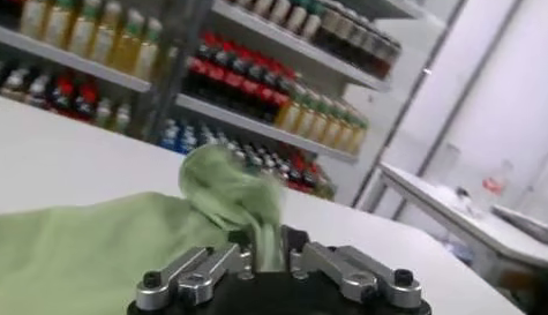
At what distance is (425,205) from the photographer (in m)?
1.392

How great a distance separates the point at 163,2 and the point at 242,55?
435mm

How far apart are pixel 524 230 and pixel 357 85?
0.940 m

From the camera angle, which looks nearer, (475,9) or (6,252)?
(6,252)

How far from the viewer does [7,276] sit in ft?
0.807

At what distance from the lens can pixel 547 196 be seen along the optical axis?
135.74 inches

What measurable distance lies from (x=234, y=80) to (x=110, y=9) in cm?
49.7

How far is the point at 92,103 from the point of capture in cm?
126.4

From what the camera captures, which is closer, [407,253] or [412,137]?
[407,253]

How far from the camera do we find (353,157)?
5.747 ft

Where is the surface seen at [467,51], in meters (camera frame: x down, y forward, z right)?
(-0.743, 2.713, 1.348)

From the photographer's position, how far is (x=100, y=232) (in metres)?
0.314

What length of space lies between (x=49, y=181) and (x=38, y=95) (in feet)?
3.290

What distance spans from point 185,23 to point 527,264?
4.211 feet

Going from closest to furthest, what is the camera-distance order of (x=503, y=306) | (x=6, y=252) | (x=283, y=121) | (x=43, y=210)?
(x=6, y=252) → (x=43, y=210) → (x=503, y=306) → (x=283, y=121)

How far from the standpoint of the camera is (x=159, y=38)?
1.285 metres

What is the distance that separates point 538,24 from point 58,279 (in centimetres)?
336.6

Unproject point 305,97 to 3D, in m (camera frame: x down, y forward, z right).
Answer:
(-0.251, 1.590, 0.126)

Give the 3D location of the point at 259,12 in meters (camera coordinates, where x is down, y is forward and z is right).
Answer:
(-0.545, 1.396, -0.058)

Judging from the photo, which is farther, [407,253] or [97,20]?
[97,20]

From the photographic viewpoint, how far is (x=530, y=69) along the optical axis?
2.882 metres

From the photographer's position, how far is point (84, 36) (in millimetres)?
1167

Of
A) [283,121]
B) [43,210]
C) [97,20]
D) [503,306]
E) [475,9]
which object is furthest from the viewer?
[475,9]
